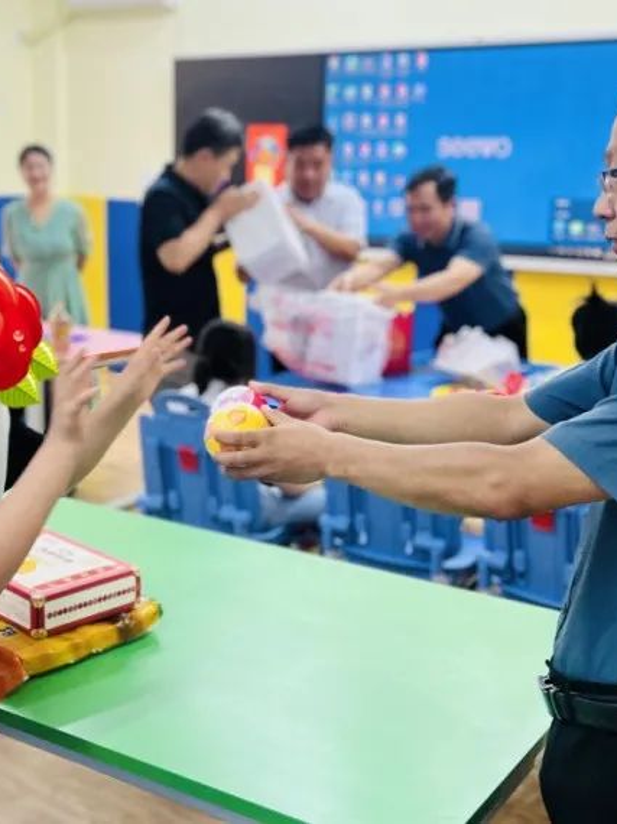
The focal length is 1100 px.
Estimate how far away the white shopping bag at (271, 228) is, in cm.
368.4
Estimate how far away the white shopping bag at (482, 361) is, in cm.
364.6
